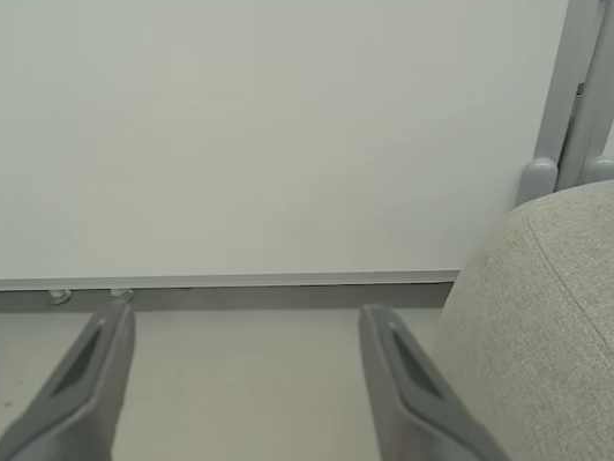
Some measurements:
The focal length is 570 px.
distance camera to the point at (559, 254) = 37.8 cm
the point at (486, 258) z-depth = 43.9 cm
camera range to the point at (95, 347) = 9.3 cm
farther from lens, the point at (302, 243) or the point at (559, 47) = The point at (302, 243)
